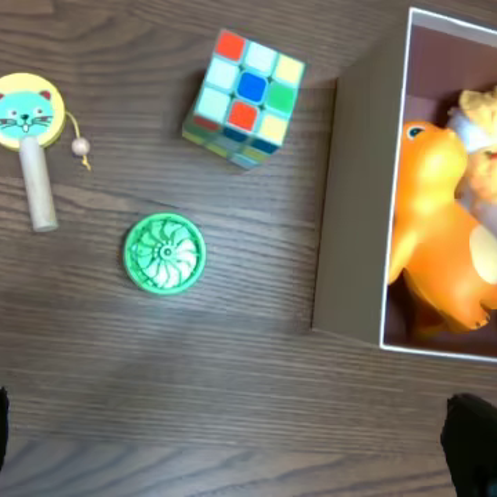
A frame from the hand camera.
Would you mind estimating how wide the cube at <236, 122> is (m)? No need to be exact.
0.06
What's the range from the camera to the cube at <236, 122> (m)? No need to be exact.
0.26
